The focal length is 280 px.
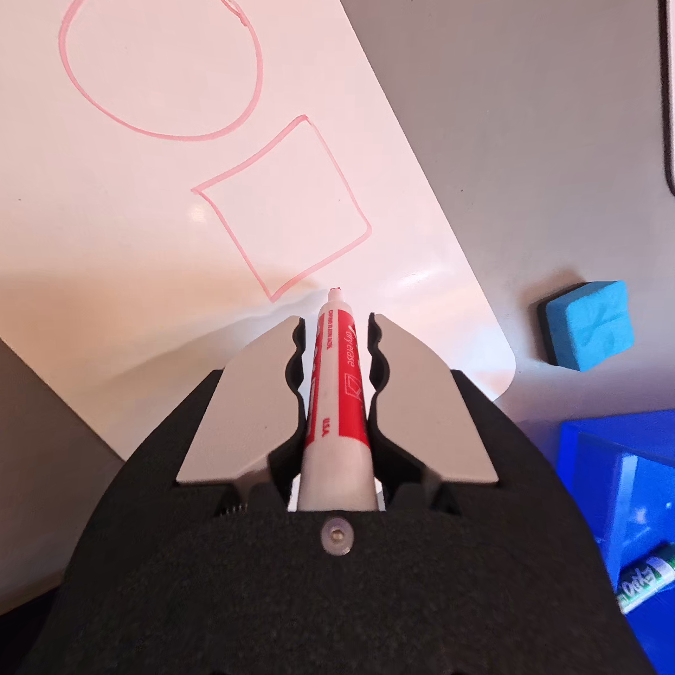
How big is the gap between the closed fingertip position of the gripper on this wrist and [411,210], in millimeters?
86

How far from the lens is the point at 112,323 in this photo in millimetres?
144

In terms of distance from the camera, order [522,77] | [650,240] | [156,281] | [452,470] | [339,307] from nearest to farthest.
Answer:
[452,470], [339,307], [156,281], [522,77], [650,240]

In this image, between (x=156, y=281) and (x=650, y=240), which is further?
(x=650, y=240)

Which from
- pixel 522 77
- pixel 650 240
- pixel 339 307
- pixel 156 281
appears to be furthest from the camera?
pixel 650 240

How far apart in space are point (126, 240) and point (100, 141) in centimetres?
4.5

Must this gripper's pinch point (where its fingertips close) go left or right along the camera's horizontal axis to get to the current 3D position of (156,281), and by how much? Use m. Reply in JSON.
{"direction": "left", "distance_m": 0.093}

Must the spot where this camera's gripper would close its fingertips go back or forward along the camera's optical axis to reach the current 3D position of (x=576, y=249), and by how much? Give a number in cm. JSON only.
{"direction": "forward", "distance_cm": 5.7}

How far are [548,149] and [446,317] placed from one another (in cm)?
12.9

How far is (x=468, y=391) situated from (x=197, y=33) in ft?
0.653

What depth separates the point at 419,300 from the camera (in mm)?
179

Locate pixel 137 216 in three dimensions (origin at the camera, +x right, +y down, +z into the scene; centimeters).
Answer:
(-9.9, -6.0, 14.0)

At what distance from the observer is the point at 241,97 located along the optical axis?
14.2 cm

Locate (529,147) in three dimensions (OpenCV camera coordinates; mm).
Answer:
(123, -122, 182)

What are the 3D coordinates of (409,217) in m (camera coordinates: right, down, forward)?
(0.043, -0.072, 0.170)

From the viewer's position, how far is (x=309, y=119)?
15.1cm

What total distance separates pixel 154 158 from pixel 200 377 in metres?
0.112

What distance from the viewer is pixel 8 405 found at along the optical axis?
140 mm

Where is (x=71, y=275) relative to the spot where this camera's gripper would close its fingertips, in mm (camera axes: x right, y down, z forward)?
(-129, -22, -7)

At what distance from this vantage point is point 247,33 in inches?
5.48

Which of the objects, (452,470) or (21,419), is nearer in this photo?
(452,470)

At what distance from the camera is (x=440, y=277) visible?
18.0cm

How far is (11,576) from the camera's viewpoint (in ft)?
0.494

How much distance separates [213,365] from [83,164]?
11.1 centimetres

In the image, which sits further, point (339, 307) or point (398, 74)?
point (398, 74)

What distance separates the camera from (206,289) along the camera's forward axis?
5.97 inches

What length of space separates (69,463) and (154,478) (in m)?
0.138
